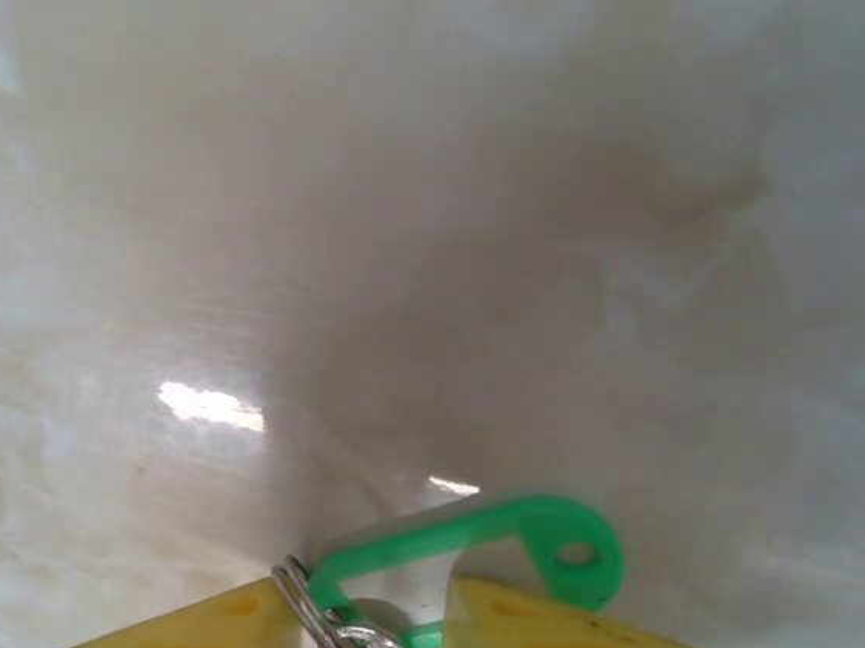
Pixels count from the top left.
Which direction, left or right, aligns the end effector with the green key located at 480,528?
right
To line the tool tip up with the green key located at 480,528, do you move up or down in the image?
up
